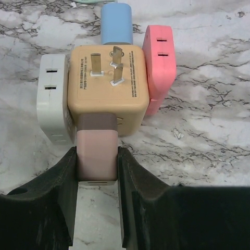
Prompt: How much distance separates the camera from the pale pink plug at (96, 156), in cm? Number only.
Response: 13

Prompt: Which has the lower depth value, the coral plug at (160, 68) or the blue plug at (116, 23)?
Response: coral plug

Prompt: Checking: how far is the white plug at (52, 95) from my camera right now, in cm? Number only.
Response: 13

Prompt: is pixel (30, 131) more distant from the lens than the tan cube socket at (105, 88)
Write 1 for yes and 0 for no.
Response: 1

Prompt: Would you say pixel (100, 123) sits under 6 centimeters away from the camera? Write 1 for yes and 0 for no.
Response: 0

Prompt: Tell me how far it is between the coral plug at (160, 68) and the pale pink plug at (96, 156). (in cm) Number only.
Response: 7

